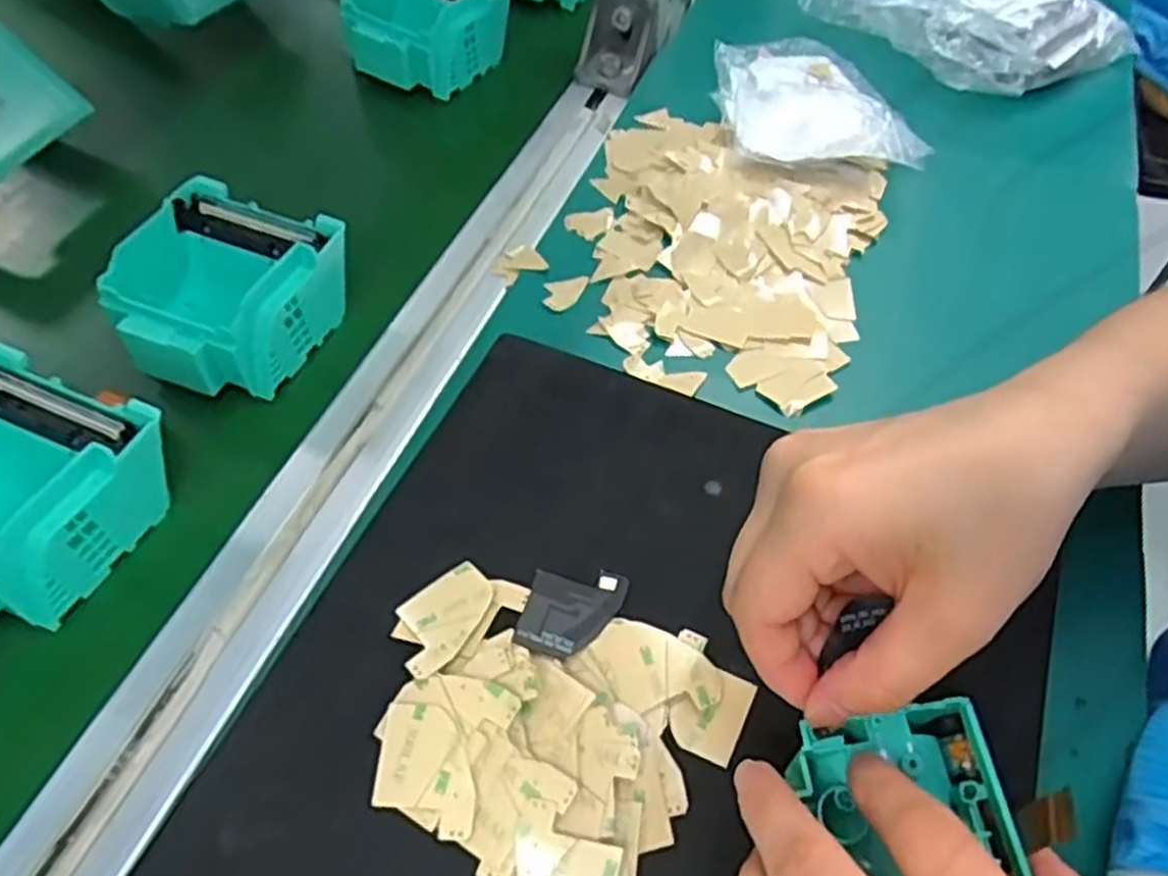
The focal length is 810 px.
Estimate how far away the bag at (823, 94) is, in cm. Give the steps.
Endpoints: (733, 142), (928, 146)
Actual span: about 11.6 cm
Span in pixels = sqrt((928 - 733)^2 + (146 - 142)^2) = 195 px
Distance from the camera = focal length * actual span / span in pixels = 810 * 11.6 / 195 = 48.2 cm
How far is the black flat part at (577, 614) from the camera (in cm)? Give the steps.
Endpoints: (513, 639), (628, 583)
Actual span: about 4.4 cm
Span in pixels = sqrt((628 - 513)^2 + (639 - 583)^2) = 128 px
Distance from the camera = focal length * actual span / span in pixels = 810 * 4.4 / 128 = 27.8 cm
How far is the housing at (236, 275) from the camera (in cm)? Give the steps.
Endpoints: (96, 288), (345, 288)
Actual span: about 10.6 cm
Span in pixels = 345 - 96 = 249 px
Distance from the camera = focal length * actual span / span in pixels = 810 * 10.6 / 249 = 34.5 cm
